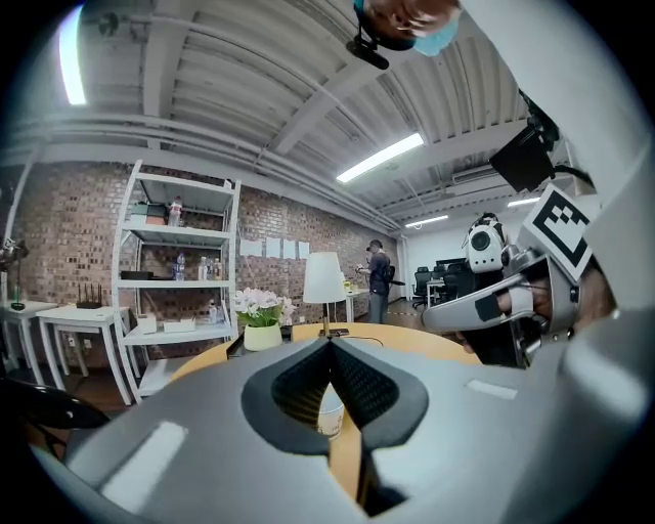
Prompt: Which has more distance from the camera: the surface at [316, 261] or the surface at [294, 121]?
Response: The surface at [294, 121]

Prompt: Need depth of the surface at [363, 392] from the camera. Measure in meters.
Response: 0.07 metres

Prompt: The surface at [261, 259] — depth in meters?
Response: 2.00 metres

